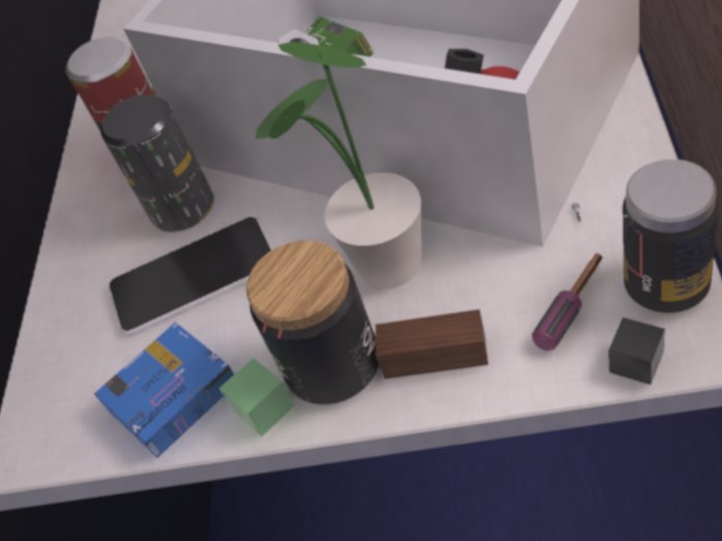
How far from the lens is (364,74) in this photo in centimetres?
73.8

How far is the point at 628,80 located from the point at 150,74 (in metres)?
0.452

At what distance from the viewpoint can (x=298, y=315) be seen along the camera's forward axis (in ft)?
2.169

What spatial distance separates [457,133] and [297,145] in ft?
0.577

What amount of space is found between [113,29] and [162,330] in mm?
496

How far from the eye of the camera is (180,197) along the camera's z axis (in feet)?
2.877

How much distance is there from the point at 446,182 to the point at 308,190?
0.537 ft

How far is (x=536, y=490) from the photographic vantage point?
1.628m

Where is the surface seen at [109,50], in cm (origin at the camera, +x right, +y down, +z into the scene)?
(-24.2, -21.2, 91.3)

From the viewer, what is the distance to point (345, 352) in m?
0.702

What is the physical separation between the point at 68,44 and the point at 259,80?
0.788 metres

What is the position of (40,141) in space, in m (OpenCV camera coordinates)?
(-0.448, -0.180, 1.328)

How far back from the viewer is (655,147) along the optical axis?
84.3cm

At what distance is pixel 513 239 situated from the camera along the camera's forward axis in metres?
0.812

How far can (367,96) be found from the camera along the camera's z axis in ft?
2.484

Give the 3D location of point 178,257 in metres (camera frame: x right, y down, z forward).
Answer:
(-0.168, -0.012, 0.877)

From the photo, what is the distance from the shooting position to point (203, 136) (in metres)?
0.918

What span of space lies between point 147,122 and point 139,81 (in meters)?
0.115
